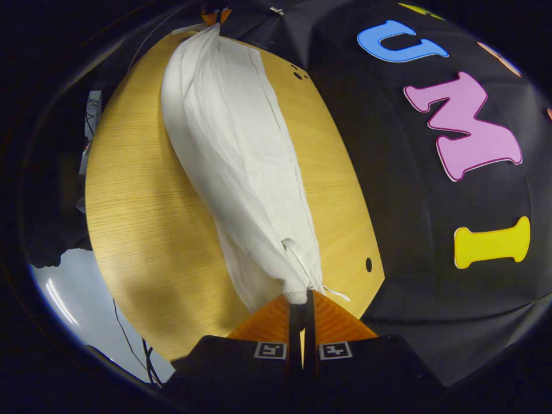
Query: the depth at pixel column 330, row 230, in millimeters? Roughly is fine. Just the number.
Result: 420
Query: What is the depth separation between pixel column 451, row 137 and pixel column 414, row 241, the farther of the two, in millimeters? Roughly is fine. Just the number.
Result: 175
Query: What's the camera's distance to pixel column 420, row 333, in millimeters? Roughly is fine. Just the number.
Result: 385
Query: Could you tell me how far apart pixel column 414, row 241 and pixel column 420, row 243 really are, in millimeters? Roughly is fine. Just the number.
Result: 23
